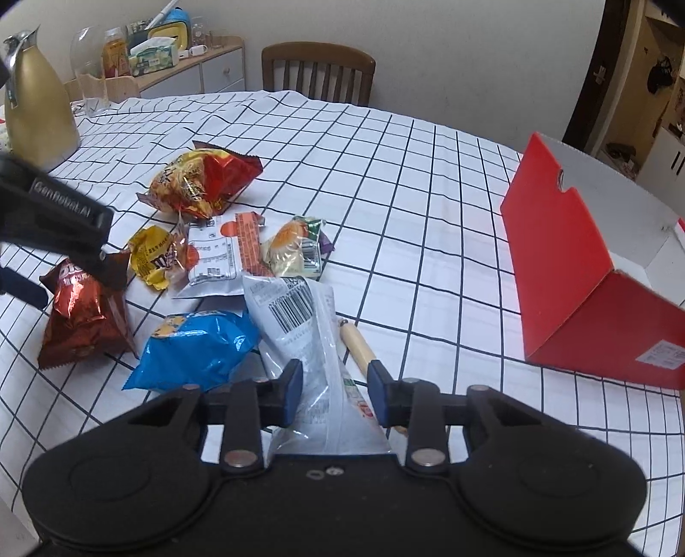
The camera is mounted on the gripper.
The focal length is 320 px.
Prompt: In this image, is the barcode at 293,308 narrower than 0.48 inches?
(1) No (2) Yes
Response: 1

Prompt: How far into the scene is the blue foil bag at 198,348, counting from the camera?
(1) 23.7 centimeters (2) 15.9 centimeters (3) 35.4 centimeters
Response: 2

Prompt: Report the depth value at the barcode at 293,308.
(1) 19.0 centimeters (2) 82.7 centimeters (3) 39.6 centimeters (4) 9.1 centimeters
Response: 1

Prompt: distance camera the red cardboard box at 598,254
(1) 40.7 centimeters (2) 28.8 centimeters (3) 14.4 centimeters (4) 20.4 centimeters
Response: 3

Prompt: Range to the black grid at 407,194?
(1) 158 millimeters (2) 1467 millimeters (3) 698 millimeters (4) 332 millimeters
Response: 4

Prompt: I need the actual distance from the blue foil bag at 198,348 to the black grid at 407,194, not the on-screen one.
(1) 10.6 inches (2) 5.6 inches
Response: 1

